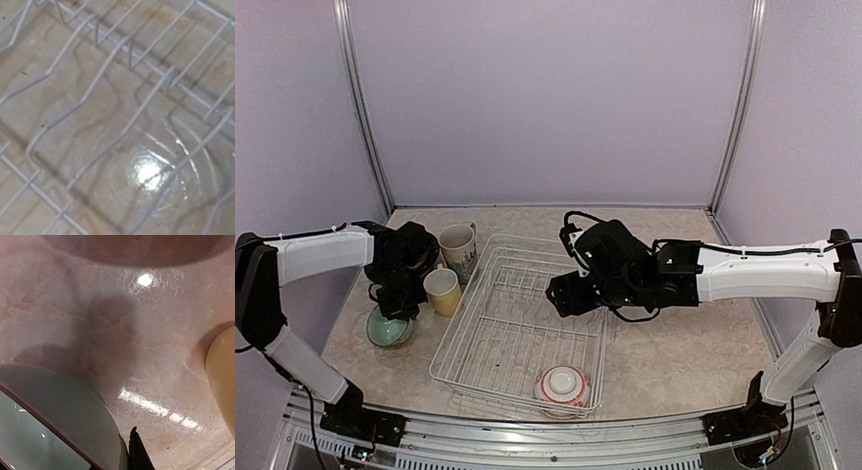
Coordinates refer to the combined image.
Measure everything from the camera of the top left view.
The depth of the surface at (x=7, y=204) is 27.7 cm.
The picture puts the surface at (x=49, y=29) at a depth of 32.4 cm.
The camera is separated from the surface at (x=213, y=39) by 29.3 cm.
